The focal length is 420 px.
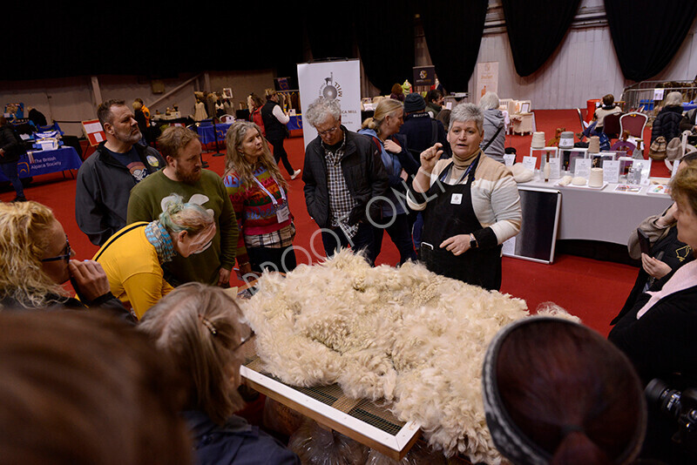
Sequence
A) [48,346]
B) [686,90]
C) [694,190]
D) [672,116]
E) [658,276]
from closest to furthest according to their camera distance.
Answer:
[48,346] < [694,190] < [658,276] < [672,116] < [686,90]

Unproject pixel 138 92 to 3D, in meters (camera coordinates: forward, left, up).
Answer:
(15.79, 7.94, 5.30)

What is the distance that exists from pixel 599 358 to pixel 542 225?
4007 mm

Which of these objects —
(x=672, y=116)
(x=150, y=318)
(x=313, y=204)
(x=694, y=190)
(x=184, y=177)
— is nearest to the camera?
(x=150, y=318)

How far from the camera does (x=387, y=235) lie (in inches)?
209

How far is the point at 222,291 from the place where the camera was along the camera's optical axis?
1.08 meters

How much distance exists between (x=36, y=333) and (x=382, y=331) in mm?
1188

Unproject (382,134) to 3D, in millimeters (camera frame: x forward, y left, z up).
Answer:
(3531, -291, 830)

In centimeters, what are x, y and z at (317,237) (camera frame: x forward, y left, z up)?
(529, 39, -6)

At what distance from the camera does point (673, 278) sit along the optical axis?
1.37 meters

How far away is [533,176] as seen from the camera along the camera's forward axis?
4309 millimetres

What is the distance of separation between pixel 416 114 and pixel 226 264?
265 centimetres

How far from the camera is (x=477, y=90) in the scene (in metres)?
16.0

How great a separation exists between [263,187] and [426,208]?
41.8 inches

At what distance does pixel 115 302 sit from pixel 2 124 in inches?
308

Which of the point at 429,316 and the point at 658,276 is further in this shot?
the point at 658,276

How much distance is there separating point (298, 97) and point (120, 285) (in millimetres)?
14582

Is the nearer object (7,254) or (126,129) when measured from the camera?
(7,254)

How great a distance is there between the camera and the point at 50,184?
29.0 feet

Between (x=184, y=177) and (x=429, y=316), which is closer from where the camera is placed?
(x=429, y=316)

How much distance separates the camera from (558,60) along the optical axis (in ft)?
49.2

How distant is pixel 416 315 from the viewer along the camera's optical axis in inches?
59.4

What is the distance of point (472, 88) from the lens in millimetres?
16688
